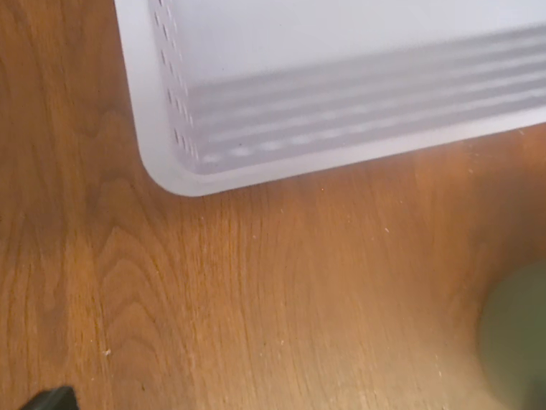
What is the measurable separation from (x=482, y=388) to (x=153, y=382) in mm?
165

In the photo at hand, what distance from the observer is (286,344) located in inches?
10.02

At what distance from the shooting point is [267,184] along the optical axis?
0.255m

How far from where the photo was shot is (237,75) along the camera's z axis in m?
0.252

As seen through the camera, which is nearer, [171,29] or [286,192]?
[171,29]

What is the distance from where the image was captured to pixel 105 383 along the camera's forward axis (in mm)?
250

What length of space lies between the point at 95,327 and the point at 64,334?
0.015 metres

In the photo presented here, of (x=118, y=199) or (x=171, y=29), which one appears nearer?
(x=171, y=29)

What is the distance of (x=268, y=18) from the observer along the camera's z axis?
253mm

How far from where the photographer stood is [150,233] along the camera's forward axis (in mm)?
252

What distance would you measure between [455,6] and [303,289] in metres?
0.170

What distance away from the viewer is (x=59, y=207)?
250mm

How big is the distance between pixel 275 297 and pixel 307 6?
0.146 metres

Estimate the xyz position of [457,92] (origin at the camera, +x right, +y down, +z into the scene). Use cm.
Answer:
(10.3, -5.9, 25.7)

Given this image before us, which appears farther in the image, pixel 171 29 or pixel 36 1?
pixel 36 1

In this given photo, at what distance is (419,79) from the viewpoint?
10.08 inches

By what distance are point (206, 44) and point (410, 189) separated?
5.18 inches

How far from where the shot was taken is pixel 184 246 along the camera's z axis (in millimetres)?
252

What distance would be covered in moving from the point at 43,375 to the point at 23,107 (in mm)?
121

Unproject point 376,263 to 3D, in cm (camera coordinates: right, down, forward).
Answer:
(5.5, 2.7, 25.7)

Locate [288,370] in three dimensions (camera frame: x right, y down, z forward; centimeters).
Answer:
(0.9, 7.4, 25.4)
